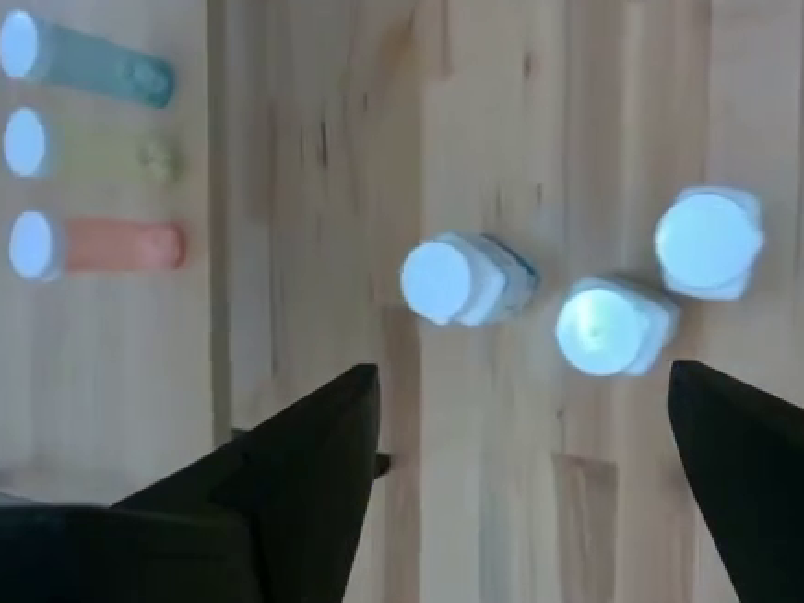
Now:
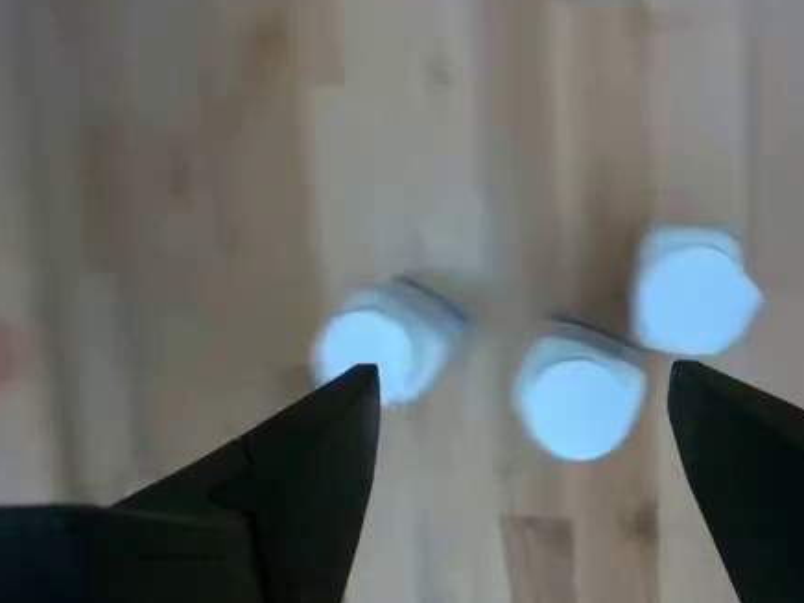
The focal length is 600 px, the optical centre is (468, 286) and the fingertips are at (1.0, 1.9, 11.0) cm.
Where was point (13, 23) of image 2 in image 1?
[213, 13]
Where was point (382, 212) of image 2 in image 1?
[474, 180]
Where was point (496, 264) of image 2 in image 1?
[565, 227]
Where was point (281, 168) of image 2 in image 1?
[399, 143]
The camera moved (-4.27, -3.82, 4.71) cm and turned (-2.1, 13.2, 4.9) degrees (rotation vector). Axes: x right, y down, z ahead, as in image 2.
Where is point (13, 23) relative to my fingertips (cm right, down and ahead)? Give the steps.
Same point in image 1: (213, 13)
Lens distortion: small
Without the rotation = (213, 13) rotated by (2.1, -13.2, -4.9) degrees = (-8, -24)
Parallax in y = -24 − 23 = -47 px
Pixels from centre = -24 − 286 = -310 px
Depth = (focal length × move down − pixels from centre × move ahead) ÷ parallax = (600 × (-3.82) − (-310) × 4.71) ÷ (-47) = (-2292 − (-1460.1)) ÷ (-47) = -831.9 ÷ (-47) = 17.7 cm
Right of the camera ≈ -13.6 cm
Down from the camera ≈ -7.9 cm
Offset = (right, down, depth) − fingertips = (-13.6, -7.9, 17.7) − (1.0, 1.9, 11.0) = (-14.6, -9.8, 6.7) cm
Is that point where the fingertips would close? no
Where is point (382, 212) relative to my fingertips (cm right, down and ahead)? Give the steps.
Same point in image 1: (474, 180)
Lens distortion: small
Without the rotation = (474, 180) rotated by (2.1, -13.2, -4.9) degrees = (323, 160)
Parallax in x = 323 − 382 = -59 px
Pixels from centre = 323 − 468 = -145 px
Depth = (focal length × move right − pixels from centre × move ahead) ÷ parallax = (600 × (-4.27) − (-145) × 4.71) ÷ (-59) = (-2562 − (-682.95)) ÷ (-59) = -1879.05 ÷ (-59) = 31.8 cm
Right of the camera = (x − centre x) × depth ÷ focal length = (382 − 468) × 31.8 ÷ 600 = -4.6 cm
Down from the camera = (y − centre y) × depth ÷ focal length = (212 − 286) × 31.8 ÷ 600 = -3.9 cm
Offset = (right, down, depth) − fingertips = (-4.6, -3.9, 31.8) − (1.0, 1.9, 11.0) = (-5.6, -5.8, 20.8) cm
Is that point where the fingertips would close? no
